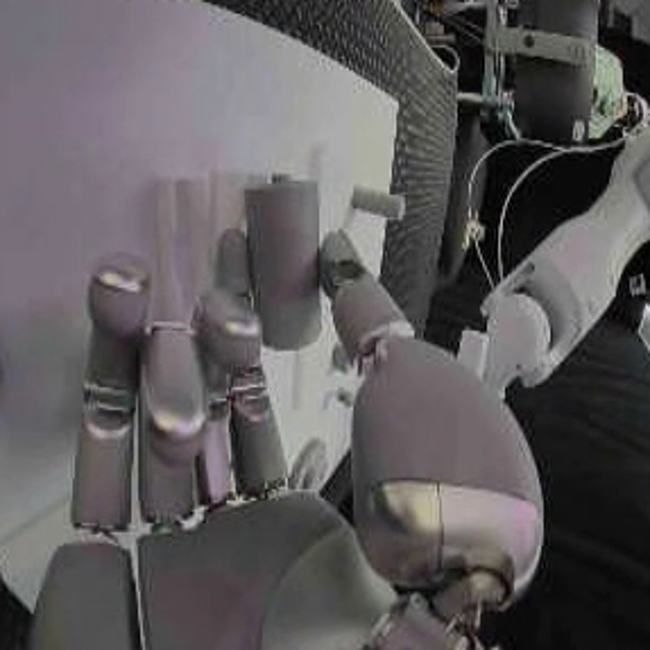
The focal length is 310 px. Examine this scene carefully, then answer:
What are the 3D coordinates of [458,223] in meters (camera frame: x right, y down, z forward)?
(0.625, -0.372, 1.307)

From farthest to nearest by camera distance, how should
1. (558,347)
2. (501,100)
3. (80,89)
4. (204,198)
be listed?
1. (501,100)
2. (558,347)
3. (204,198)
4. (80,89)

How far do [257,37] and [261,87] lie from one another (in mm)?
23

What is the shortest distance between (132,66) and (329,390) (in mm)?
278

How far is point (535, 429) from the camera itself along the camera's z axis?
3.747 feet

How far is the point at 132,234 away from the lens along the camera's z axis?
4.13 inches

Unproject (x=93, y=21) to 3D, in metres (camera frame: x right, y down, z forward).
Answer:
(-0.080, -0.088, 0.066)

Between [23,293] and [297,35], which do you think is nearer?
[23,293]

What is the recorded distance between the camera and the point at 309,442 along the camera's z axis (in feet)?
1.006

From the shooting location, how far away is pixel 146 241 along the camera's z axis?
11.1 cm

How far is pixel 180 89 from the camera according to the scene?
104 millimetres

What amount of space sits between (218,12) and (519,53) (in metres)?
1.295

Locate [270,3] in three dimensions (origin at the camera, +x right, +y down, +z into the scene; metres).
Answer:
(-0.027, -0.146, 0.132)

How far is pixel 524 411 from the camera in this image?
1.222 m

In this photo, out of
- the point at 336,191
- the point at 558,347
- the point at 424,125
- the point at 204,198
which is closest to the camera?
the point at 204,198

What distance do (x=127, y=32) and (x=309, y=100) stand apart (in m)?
0.120

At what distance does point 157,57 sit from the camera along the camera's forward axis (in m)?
0.091

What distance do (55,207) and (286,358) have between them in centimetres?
17.6

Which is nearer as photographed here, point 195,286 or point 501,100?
point 195,286

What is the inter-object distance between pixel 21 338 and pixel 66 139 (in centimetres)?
6.0

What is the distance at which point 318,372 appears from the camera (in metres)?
0.280

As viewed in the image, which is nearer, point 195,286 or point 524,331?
point 195,286

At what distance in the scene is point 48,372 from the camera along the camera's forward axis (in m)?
0.084
